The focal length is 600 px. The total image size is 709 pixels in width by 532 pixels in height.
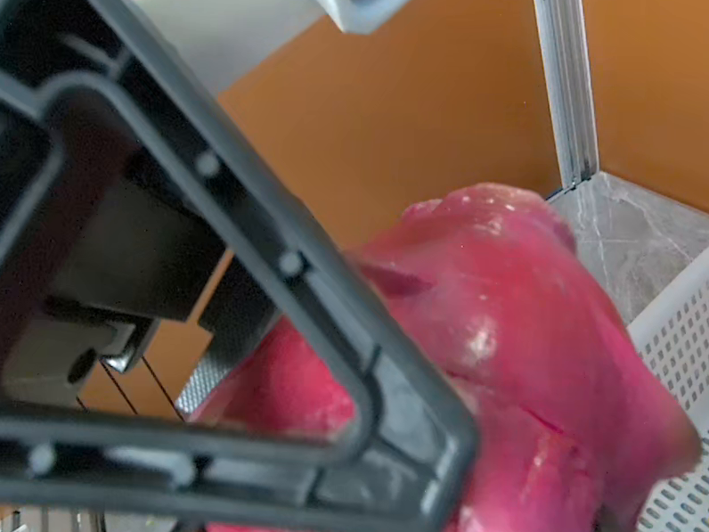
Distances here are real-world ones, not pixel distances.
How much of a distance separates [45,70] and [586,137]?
33.04 inches

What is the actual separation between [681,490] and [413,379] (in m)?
0.481

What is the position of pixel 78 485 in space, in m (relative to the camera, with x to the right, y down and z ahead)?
(-0.030, 0.022, 0.071)

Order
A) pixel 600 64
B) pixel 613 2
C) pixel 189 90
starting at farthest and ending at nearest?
pixel 600 64 > pixel 613 2 > pixel 189 90

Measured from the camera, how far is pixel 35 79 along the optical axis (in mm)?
74

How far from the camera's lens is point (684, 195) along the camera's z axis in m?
0.725

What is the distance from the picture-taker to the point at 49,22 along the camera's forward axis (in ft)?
0.240

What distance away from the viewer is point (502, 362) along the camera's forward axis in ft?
0.287

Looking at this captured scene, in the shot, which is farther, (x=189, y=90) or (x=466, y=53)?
(x=466, y=53)

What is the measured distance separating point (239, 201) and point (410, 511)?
40mm

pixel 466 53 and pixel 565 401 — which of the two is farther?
pixel 466 53

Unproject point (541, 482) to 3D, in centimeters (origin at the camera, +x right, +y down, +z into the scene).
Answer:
(2.4, 2.5, 7.7)

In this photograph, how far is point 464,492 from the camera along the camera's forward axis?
7.5 cm

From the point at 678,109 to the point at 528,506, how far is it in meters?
0.718

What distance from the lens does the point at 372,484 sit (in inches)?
2.83

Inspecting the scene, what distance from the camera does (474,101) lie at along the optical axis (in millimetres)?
730

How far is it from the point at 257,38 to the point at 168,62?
8.0cm

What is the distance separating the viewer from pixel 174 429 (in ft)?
0.241

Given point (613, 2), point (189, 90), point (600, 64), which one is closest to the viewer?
point (189, 90)

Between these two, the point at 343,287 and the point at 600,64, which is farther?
the point at 600,64

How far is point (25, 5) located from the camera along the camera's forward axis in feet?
0.233

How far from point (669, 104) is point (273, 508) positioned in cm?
74.3

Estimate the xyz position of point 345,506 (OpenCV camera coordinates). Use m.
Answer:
(-0.001, 0.025, 0.072)
